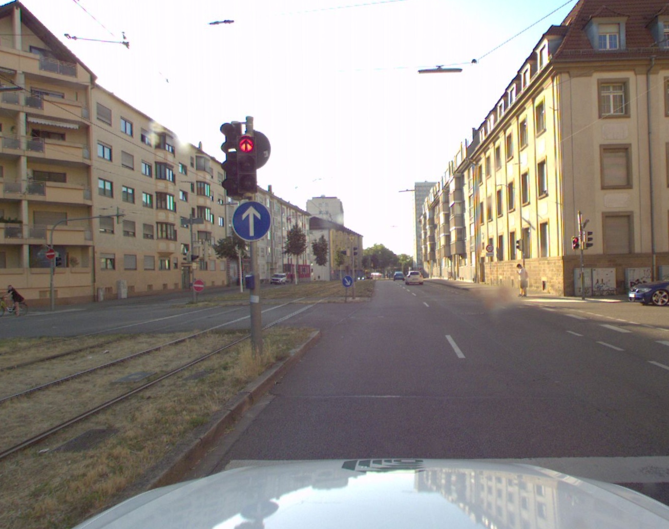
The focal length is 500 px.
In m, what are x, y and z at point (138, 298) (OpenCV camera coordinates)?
(-15.92, 2.75, 42.56)

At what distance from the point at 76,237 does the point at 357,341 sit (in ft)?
98.3

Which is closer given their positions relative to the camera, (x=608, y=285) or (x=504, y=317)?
(x=504, y=317)

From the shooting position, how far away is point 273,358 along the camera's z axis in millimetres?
7815

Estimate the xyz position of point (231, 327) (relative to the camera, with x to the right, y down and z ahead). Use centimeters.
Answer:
(-274, 172, 1400)

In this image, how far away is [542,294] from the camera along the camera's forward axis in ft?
83.0

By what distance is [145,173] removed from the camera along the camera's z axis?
46.2m

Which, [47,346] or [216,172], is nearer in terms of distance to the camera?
[47,346]

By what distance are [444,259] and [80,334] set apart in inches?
2342

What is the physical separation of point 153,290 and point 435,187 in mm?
48189

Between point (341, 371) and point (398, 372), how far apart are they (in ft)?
2.82

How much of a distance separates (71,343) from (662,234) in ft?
83.2

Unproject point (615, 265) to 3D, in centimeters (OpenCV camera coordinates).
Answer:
(1413, 8, 2368)

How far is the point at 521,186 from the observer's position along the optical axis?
3110 centimetres

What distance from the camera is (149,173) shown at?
154 ft

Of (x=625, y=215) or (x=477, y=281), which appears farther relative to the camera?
(x=477, y=281)

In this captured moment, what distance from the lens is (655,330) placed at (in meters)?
11.0

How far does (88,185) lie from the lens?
36.2 metres

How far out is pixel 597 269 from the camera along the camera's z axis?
23.4 meters

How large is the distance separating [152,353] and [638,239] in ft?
76.9

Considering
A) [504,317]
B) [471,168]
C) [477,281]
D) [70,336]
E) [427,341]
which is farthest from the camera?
[471,168]

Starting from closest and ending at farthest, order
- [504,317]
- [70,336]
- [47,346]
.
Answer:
[47,346], [70,336], [504,317]

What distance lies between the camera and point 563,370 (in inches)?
279
